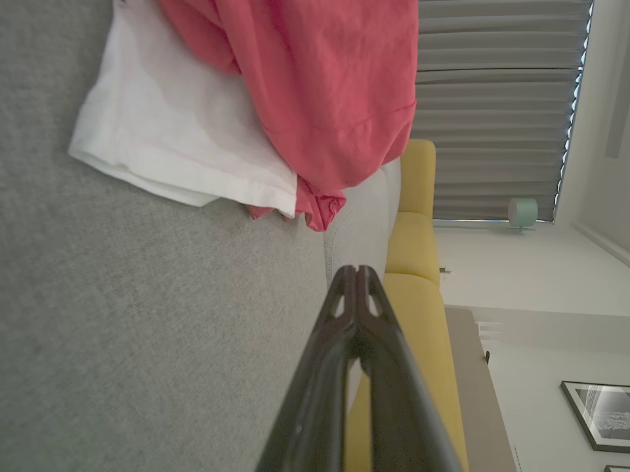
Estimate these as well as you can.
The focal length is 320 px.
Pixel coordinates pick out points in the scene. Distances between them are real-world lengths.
Now find how far the spot at <79, 63> is from the spot at <215, 248>. No need to be exact.
Just about 11 centimetres.
Now find how far the spot at <623, 275> is from the spot at <33, 78>. No need to be exact.
Just about 308 centimetres.
Now find how far the spot at <259, 401> is from the spot at <130, 187>. No need to be exact.
Just about 18 centimetres.
